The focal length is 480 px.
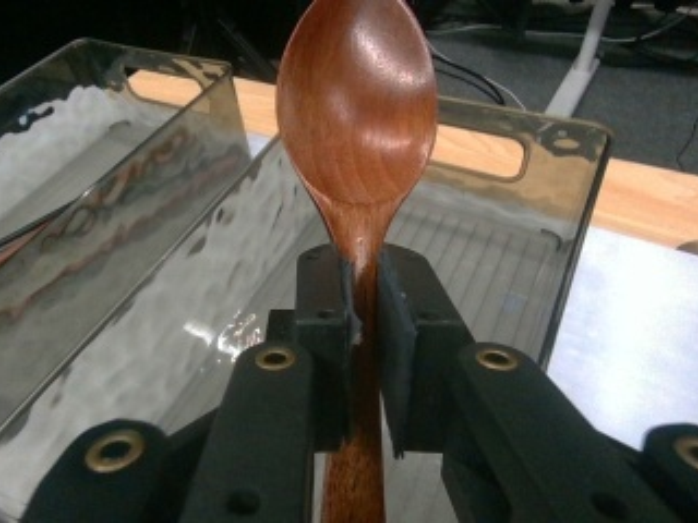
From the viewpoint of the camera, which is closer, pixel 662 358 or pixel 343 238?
pixel 343 238

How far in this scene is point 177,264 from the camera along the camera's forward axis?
0.207m

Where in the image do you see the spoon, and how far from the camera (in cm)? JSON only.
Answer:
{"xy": [356, 107], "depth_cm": 9.9}

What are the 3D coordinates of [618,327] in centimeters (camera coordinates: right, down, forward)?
(13.5, 3.4, 25.0)

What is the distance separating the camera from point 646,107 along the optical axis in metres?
1.400

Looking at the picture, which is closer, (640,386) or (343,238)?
(343,238)

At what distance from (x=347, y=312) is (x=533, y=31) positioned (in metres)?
1.950

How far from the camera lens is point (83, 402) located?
182 millimetres

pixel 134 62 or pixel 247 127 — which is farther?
pixel 247 127

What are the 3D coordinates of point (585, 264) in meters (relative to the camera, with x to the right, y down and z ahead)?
(0.132, 0.002, 0.276)

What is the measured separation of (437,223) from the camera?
30.2 cm

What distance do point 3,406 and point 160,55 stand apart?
0.797 ft

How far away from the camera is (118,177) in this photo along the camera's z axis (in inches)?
9.63

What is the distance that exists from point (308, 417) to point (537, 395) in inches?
1.19

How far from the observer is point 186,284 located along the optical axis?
8.60 inches

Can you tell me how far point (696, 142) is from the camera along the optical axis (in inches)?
50.63

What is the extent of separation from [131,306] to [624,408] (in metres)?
0.222

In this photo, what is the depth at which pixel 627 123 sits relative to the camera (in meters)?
1.361
